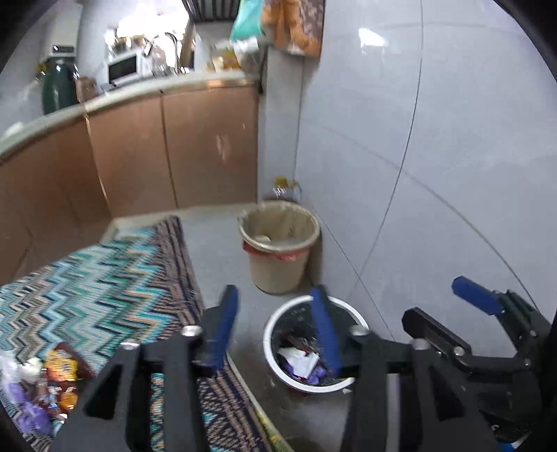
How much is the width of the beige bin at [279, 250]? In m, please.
0.238 metres
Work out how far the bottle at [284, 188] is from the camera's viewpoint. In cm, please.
84.3 centimetres
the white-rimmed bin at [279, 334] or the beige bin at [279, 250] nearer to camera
the white-rimmed bin
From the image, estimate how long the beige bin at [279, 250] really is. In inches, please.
13.6 inches
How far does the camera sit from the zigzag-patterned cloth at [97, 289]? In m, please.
0.241 metres
